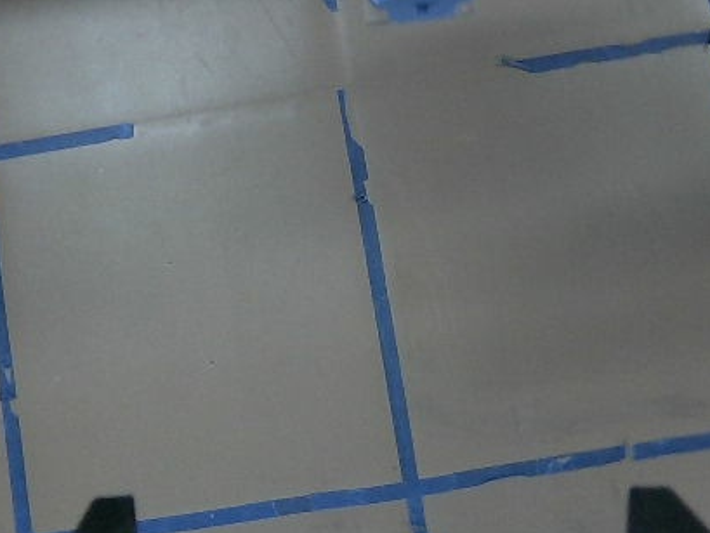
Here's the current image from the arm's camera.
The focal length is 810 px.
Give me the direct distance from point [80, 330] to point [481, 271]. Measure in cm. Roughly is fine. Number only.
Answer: 25
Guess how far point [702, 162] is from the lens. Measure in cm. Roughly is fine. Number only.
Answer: 51
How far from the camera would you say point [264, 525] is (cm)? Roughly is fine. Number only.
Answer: 50
